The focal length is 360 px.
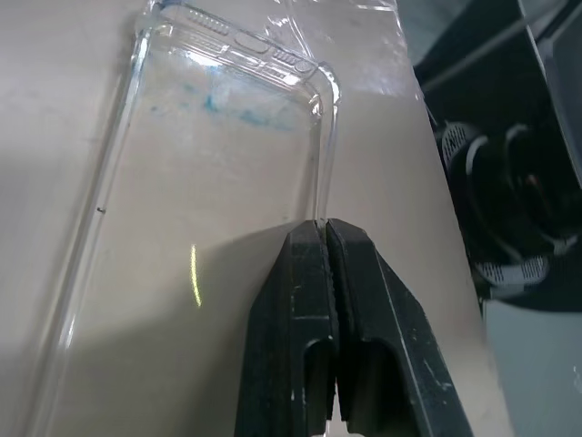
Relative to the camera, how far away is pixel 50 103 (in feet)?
0.28

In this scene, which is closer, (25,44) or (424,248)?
(25,44)

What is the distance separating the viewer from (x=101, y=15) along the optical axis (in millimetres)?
94

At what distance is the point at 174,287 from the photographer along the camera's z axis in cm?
8.5

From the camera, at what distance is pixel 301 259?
78 millimetres

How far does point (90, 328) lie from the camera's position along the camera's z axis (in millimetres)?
72

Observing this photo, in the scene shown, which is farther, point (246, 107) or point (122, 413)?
point (246, 107)

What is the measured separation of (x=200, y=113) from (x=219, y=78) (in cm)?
1.5

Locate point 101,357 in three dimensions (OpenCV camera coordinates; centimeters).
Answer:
(-3.8, 2.8, 7.1)

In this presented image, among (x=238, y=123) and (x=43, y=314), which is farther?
(x=238, y=123)

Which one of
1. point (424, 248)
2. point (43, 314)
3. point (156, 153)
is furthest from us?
point (424, 248)

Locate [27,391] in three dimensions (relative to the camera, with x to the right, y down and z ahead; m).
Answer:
(-0.050, 0.032, 0.067)

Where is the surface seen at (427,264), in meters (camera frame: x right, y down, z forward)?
(0.047, 0.015, 0.124)

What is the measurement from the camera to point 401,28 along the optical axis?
0.530 ft

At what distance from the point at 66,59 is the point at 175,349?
0.251ft

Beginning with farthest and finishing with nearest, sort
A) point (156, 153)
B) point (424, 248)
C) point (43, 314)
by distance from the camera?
point (424, 248) > point (156, 153) > point (43, 314)

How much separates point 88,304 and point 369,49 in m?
0.13

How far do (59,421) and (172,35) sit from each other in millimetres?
100

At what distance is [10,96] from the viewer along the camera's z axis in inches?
3.14

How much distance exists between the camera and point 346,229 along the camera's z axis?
95 mm

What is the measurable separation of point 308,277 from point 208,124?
0.06 meters

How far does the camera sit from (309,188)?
0.11m

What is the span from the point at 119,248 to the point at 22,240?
18mm
